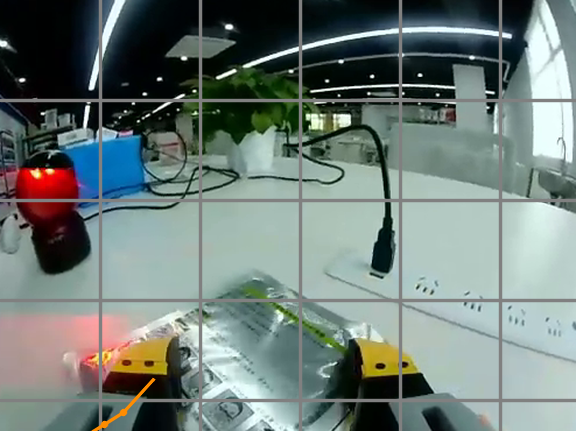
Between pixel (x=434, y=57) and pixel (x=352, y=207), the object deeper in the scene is pixel (x=434, y=57).
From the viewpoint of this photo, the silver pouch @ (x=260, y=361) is 11 centimetres away.
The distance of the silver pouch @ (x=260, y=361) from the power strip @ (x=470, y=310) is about 15 centimetres.
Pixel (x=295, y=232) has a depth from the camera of 28 centimetres.
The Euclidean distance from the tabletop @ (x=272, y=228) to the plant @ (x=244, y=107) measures 40 centimetres.
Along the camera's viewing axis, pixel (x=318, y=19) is 279 centimetres out.
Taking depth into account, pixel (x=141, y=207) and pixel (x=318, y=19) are 383 centimetres apart.
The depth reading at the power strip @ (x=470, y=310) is 13 centimetres.
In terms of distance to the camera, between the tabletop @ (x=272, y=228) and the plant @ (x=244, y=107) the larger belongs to the plant.
